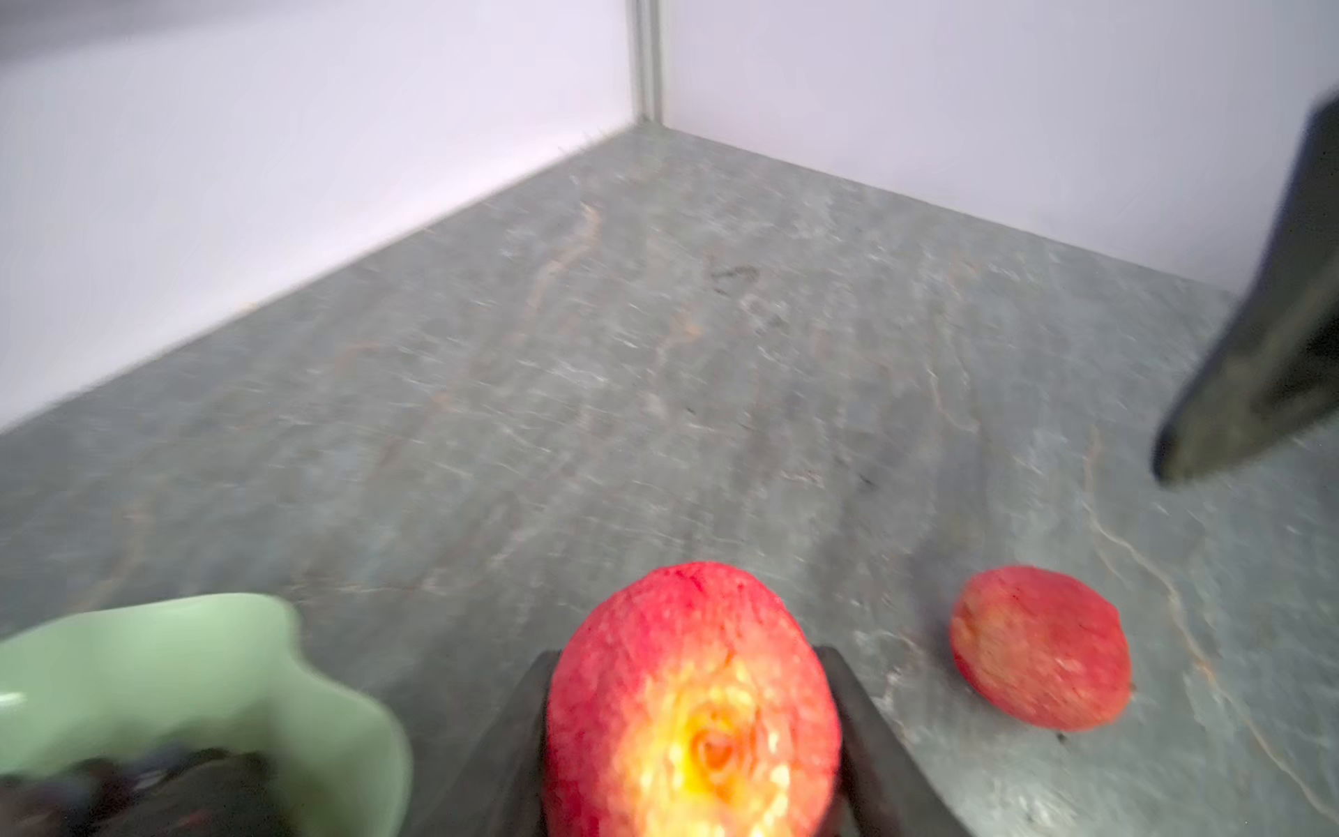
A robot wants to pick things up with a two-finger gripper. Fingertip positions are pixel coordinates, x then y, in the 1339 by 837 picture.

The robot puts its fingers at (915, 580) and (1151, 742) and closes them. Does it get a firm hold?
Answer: Yes

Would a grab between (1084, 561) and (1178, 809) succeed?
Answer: No

